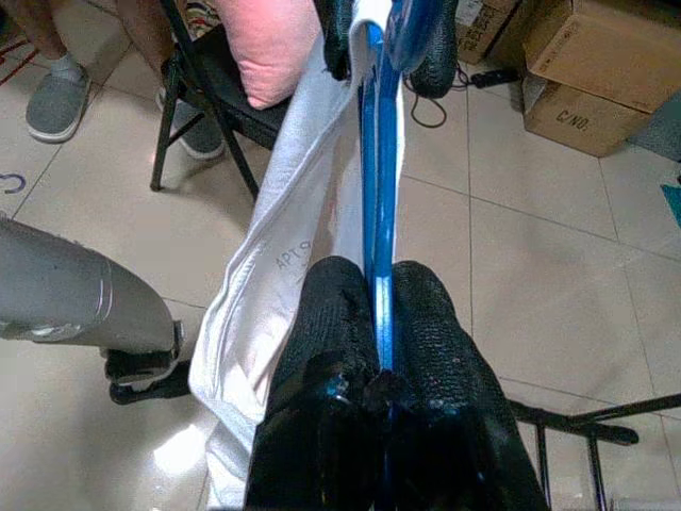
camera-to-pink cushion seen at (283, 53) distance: 73.2 cm
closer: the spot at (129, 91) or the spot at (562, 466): The spot at (562, 466)
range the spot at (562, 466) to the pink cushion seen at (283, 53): 103.1 cm
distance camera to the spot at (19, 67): 119.1 cm
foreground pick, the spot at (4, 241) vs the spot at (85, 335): The spot at (4, 241)
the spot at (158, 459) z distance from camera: 82.2 cm
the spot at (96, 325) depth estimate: 40.9 cm
